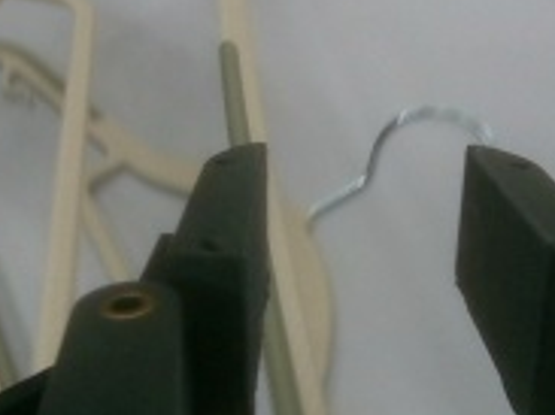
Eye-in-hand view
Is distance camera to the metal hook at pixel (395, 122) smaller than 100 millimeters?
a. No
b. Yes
a

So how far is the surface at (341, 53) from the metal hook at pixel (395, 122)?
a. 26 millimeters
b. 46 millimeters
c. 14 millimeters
b

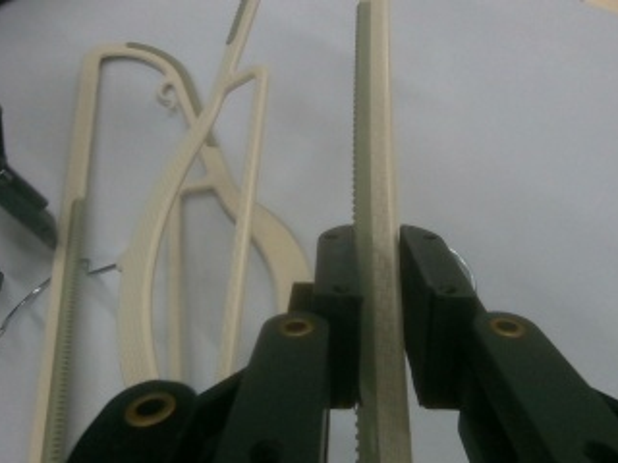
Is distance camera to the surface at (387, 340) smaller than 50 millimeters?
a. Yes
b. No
b

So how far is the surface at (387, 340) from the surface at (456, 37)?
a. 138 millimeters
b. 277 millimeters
b

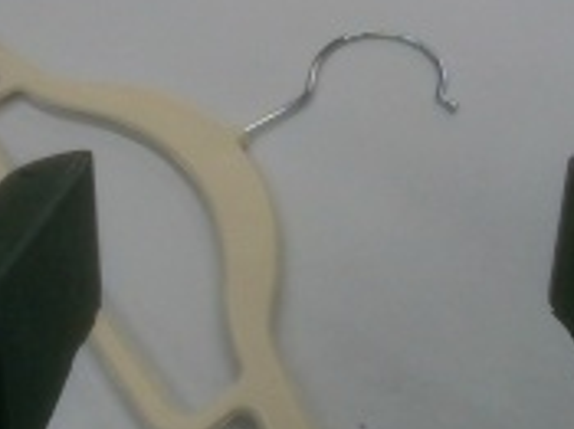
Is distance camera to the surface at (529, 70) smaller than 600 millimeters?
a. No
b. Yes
b

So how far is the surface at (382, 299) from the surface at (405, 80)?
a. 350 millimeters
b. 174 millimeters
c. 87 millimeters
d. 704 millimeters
c

